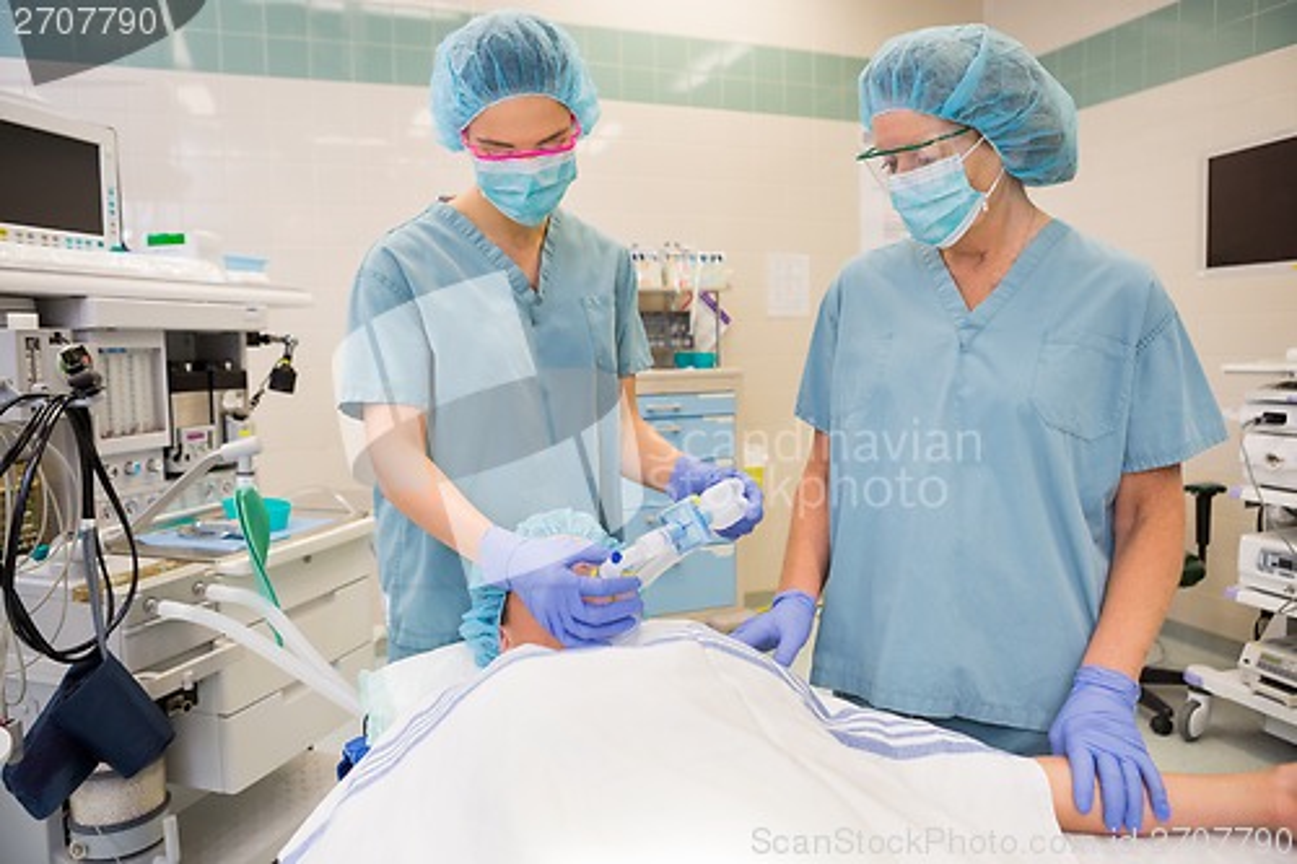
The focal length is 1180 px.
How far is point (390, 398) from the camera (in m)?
1.39
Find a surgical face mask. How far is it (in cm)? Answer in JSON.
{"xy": [940, 201], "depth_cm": 139.9}
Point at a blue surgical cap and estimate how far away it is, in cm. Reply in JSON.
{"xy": [979, 94], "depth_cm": 135.7}
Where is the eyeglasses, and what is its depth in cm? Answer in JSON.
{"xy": [525, 154], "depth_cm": 145.4}
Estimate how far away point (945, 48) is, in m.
1.36
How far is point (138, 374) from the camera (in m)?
1.98
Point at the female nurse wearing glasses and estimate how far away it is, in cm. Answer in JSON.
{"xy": [994, 432], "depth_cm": 133.7}
